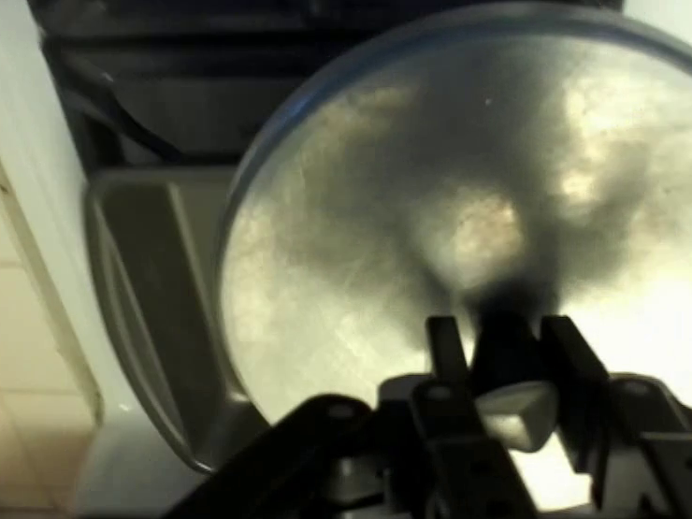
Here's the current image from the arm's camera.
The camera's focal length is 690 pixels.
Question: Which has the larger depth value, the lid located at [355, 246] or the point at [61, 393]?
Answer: the point at [61, 393]

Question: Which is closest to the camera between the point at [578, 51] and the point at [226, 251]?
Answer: the point at [578, 51]

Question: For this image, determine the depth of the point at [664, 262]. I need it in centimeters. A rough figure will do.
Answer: 15 cm

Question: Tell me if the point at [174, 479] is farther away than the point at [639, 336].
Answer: yes

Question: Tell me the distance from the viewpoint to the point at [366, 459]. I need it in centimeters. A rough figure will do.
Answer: 12 cm

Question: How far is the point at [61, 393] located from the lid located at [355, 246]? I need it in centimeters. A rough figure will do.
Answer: 40 cm

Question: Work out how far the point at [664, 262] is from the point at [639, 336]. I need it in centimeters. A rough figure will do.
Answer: 2 cm

